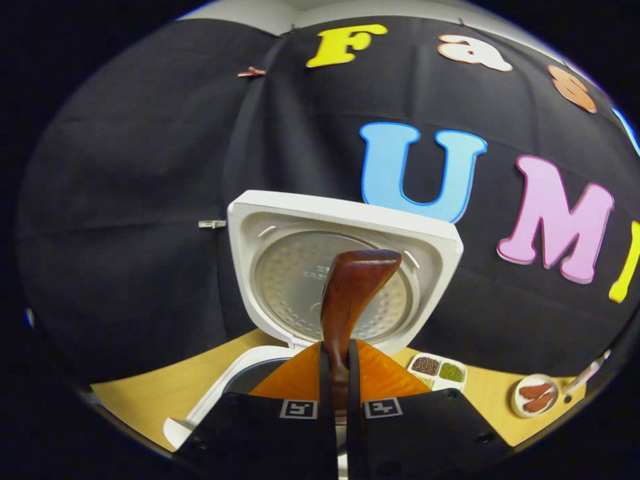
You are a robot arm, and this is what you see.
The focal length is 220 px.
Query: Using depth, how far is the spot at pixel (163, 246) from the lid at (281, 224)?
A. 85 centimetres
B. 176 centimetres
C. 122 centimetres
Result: A.
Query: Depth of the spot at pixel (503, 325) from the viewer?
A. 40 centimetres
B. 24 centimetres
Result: A.
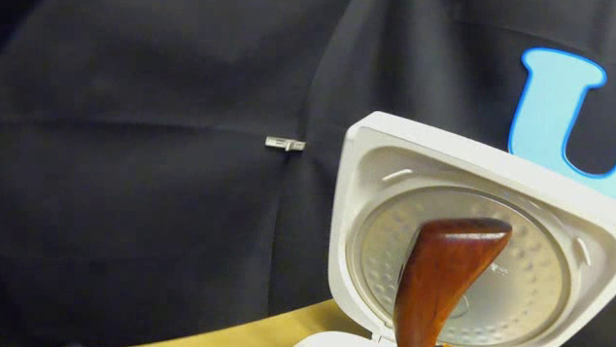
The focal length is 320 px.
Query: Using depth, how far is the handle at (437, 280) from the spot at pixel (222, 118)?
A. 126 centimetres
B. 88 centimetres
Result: B.
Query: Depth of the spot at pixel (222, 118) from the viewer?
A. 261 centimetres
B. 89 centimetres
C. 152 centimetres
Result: B.
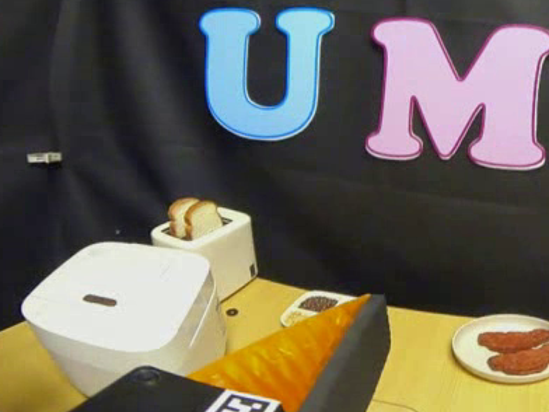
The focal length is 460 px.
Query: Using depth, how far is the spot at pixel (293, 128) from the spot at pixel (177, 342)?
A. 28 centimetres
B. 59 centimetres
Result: B.
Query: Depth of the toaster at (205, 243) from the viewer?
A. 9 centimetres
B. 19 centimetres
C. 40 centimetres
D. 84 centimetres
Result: D.
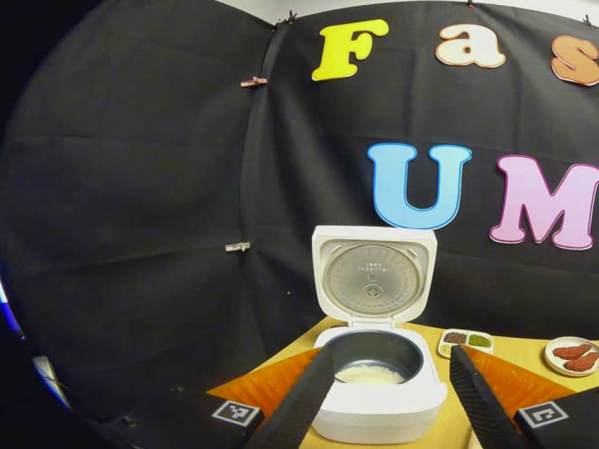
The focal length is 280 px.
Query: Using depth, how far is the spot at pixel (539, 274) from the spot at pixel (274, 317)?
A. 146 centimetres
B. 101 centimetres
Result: B.
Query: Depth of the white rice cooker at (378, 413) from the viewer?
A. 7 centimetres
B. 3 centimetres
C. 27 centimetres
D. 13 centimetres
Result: C.
